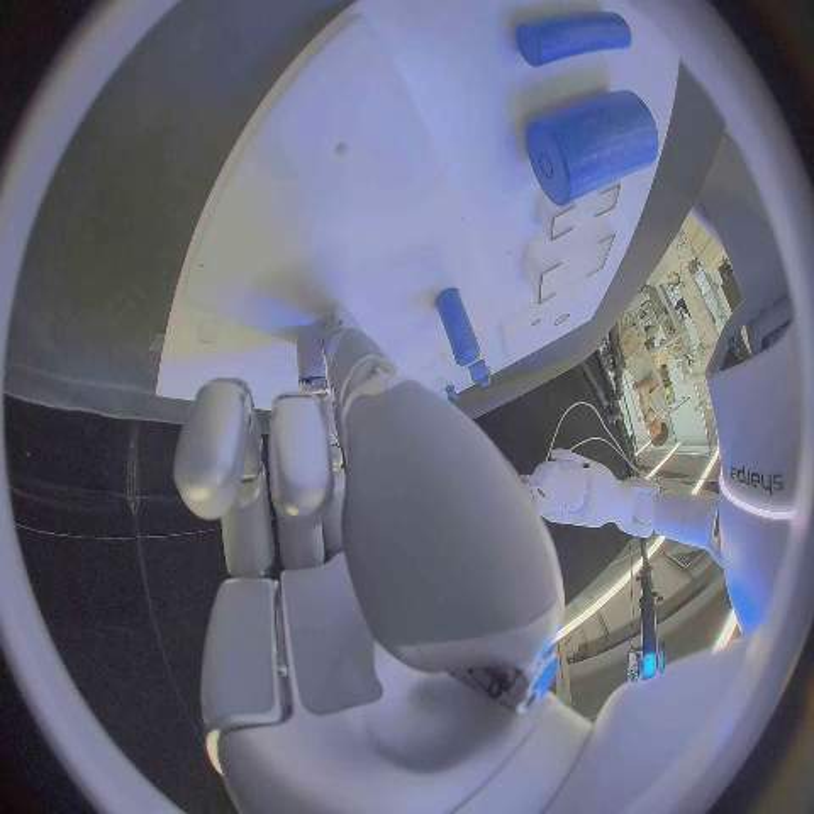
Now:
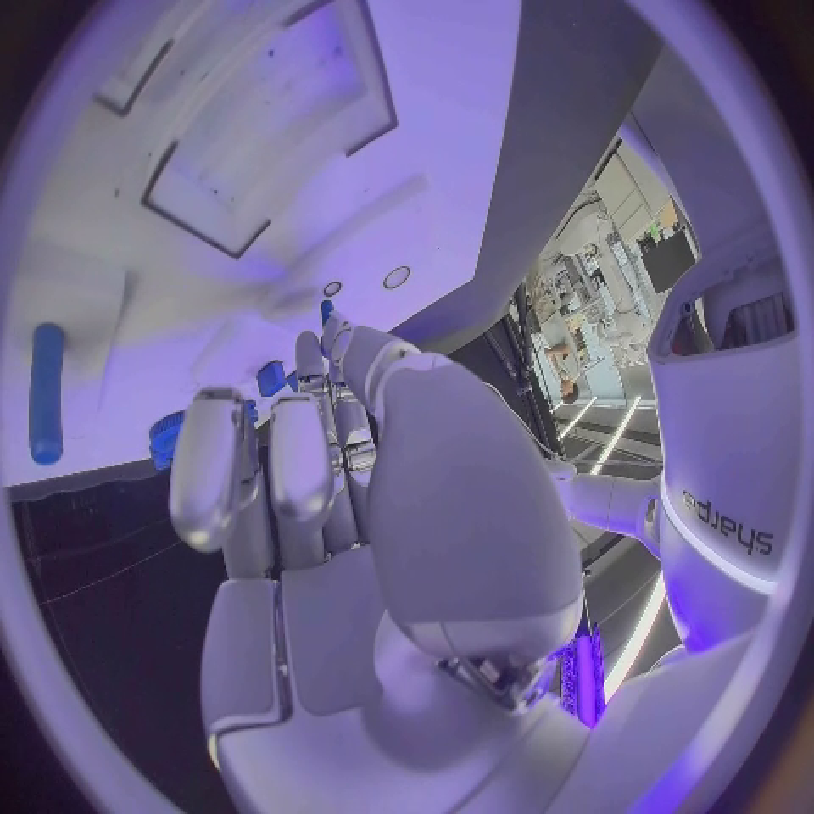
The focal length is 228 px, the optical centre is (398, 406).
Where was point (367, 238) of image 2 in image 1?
[559, 297]
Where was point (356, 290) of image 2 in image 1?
[540, 323]
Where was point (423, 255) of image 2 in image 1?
[573, 306]
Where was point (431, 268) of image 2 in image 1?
[573, 313]
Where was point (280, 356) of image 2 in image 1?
[484, 357]
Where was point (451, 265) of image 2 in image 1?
[582, 311]
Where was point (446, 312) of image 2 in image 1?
[566, 343]
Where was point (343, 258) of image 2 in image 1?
[546, 306]
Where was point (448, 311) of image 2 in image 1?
[567, 342]
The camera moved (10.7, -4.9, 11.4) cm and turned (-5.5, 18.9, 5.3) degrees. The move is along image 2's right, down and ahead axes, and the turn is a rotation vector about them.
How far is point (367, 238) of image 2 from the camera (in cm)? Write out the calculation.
In image 1: (559, 297)
Lens distortion: too large to triangulate
Depth by eye ≈ 11.5 cm
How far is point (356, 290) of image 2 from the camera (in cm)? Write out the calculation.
In image 1: (540, 323)
Lens distortion: too large to triangulate
Depth by eye ≈ 15.3 cm
